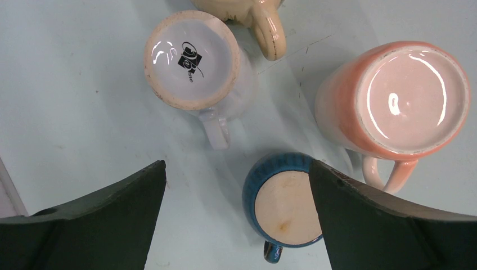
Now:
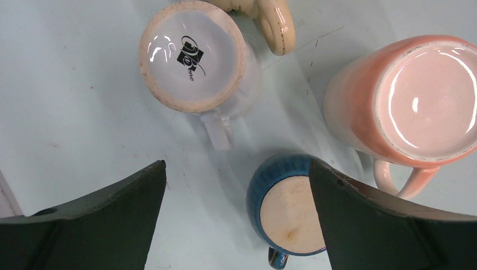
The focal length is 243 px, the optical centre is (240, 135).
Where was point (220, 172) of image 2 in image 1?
[218, 172]
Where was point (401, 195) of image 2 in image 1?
[387, 189]
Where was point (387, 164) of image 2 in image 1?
[374, 161]
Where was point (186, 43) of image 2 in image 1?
[186, 48]
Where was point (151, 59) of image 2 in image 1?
[154, 62]
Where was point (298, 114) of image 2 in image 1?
[291, 116]
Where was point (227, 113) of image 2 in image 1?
[224, 114]
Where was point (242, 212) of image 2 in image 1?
[238, 210]
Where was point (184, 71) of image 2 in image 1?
[184, 73]
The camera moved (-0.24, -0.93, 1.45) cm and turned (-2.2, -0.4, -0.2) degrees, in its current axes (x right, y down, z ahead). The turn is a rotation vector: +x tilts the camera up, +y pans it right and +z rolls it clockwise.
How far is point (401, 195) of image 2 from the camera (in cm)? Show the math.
In image 1: (387, 189)
Lens distortion: small
Without the rotation = (387, 189) rotated by (2.2, 0.4, 0.2) degrees = (388, 180)
Parallax in y = 180 − 195 = -15 px
Pixels from centre = 180 − 135 = 45 px
Depth = (focal length × move down − pixels from centre × move ahead) / parallax = (243 × (-0.93) − 45 × 1.45) / (-15) = (-225.99 − 65.25) / (-15) = -291.24 / (-15) = 19.4 cm
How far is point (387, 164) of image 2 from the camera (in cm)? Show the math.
In image 1: (374, 161)
Lens distortion: small
Without the rotation = (374, 161) rotated by (2.2, 0.4, 0.2) degrees = (376, 152)
Parallax in y = 152 − 164 = -12 px
Pixels from centre = 152 − 135 = 17 px
Depth = (focal length × move down − pixels from centre × move ahead) / parallax = (243 × (-0.93) − 17 × 1.45) / (-12) = (-225.99 − 24.65) / (-12) = -250.64 / (-12) = 20.9 cm
